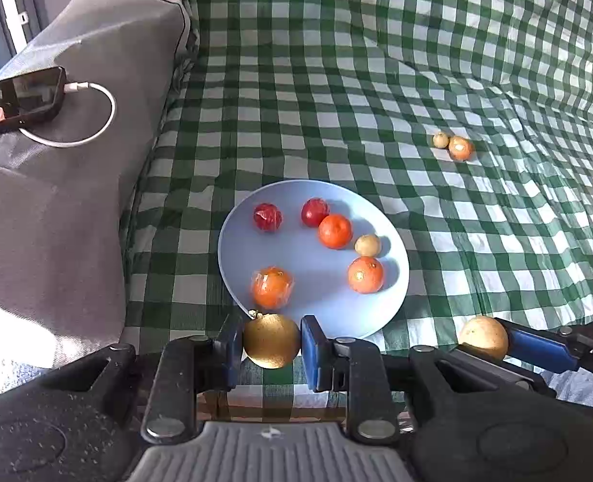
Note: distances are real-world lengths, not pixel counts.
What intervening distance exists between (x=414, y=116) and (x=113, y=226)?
19.94 inches

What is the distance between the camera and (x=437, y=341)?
0.344 metres

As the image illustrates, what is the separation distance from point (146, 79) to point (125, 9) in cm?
12.3

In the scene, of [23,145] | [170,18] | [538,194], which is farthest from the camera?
[538,194]

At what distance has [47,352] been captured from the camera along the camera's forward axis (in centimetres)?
20.7

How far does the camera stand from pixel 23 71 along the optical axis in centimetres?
25.0

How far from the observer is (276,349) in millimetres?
130

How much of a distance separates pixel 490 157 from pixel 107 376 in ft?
2.049

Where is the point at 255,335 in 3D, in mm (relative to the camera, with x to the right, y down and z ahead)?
(-15, 36, 131)

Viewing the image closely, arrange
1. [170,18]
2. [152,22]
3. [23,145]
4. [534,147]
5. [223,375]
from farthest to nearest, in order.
1. [534,147]
2. [170,18]
3. [152,22]
4. [23,145]
5. [223,375]

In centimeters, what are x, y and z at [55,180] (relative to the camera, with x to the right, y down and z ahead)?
(-18.3, -4.6, 22.7)

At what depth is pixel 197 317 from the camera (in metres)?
0.318

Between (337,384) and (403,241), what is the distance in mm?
327

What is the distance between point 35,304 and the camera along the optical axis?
19.5cm

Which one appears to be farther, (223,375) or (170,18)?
(170,18)

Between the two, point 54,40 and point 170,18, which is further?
point 170,18

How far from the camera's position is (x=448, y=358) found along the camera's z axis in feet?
0.300

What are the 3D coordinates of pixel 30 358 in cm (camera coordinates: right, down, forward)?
(-19.4, 8.8, 20.0)

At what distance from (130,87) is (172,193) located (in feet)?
0.435

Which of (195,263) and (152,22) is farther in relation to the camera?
(152,22)

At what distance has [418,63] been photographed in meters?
0.646

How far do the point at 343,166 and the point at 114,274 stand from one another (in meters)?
0.325

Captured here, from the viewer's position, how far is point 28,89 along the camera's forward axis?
0.752 ft
